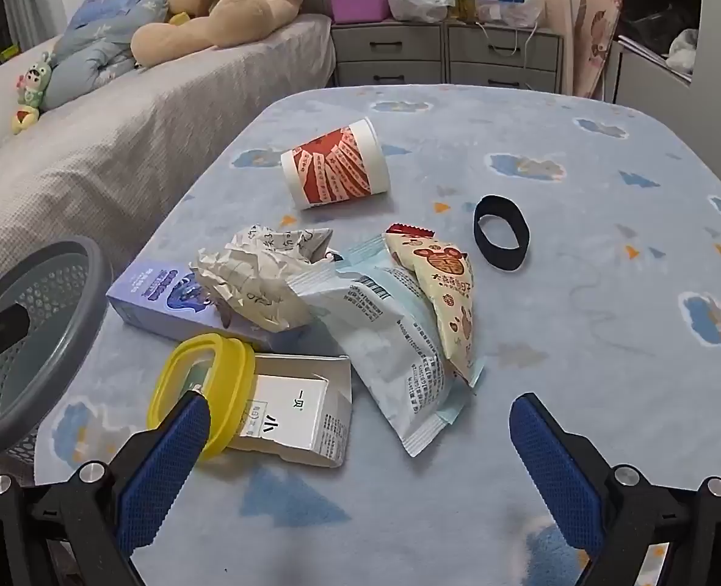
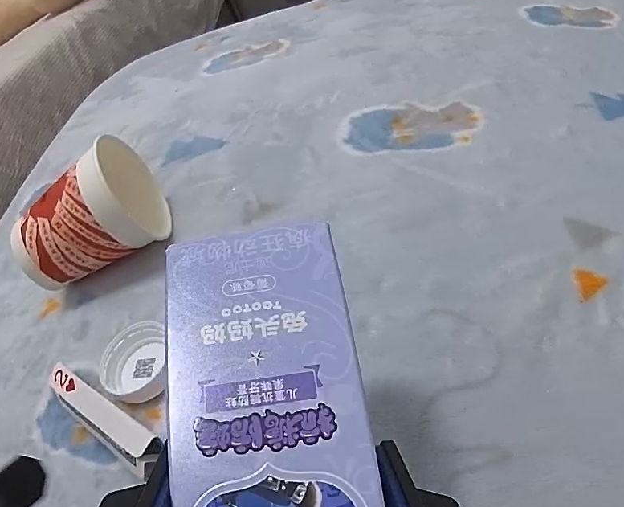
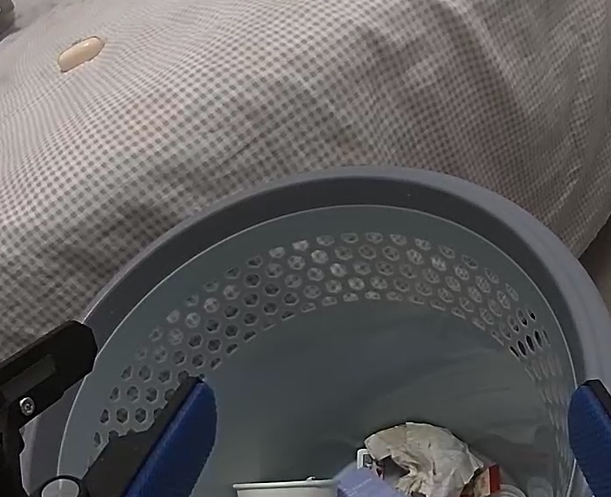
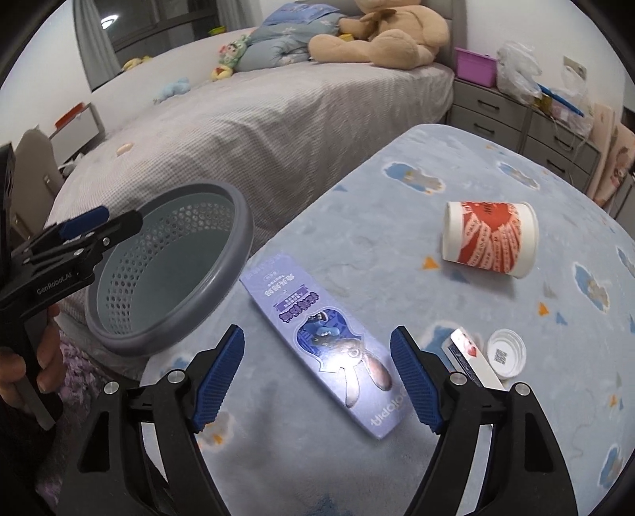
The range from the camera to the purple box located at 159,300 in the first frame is 22.4 centimeters.
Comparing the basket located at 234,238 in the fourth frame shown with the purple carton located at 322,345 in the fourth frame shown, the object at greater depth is the basket.
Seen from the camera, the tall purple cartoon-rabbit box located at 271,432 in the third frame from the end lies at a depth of 9.7 centimeters.
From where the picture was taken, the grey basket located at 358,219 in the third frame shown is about 28.2 centimeters away.
